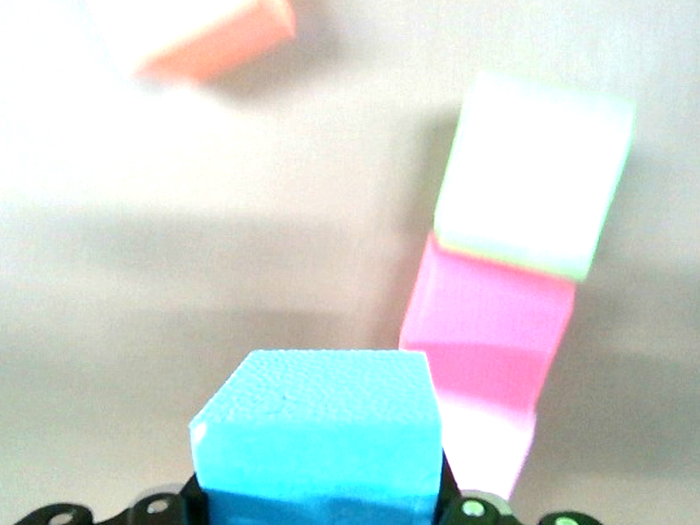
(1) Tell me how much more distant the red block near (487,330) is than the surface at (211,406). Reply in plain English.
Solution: 4.3 cm behind.
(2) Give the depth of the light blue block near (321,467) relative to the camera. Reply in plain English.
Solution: About 11.5 cm from the camera.
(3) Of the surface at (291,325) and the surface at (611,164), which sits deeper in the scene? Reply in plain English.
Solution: The surface at (291,325), by depth.
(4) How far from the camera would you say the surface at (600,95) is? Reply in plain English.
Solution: Its depth is about 23.9 cm.
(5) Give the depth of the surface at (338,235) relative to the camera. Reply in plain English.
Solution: About 26.6 cm.
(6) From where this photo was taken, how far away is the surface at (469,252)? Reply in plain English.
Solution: It's 17.3 cm away.
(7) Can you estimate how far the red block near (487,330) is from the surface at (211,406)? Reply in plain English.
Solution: My estimate is 9.4 cm.
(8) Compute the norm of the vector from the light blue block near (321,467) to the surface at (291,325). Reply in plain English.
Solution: 16.6 cm
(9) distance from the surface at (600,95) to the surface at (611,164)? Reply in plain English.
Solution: approx 9.6 cm
